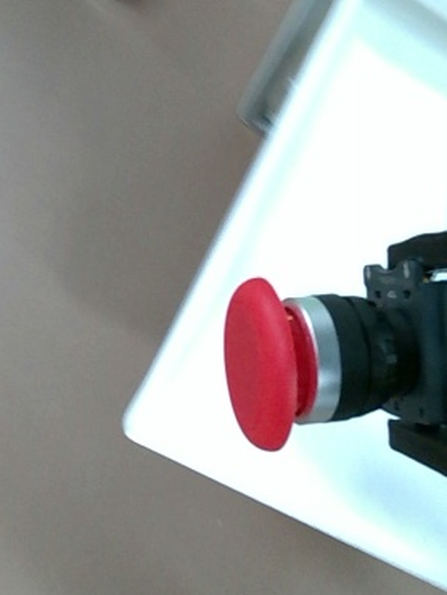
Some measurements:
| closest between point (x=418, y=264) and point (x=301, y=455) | point (x=418, y=264) |
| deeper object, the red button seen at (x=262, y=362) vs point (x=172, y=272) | point (x=172, y=272) |
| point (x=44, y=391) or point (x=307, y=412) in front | point (x=307, y=412) |
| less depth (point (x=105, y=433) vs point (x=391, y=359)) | point (x=391, y=359) |
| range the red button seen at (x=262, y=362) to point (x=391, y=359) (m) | 0.028 |
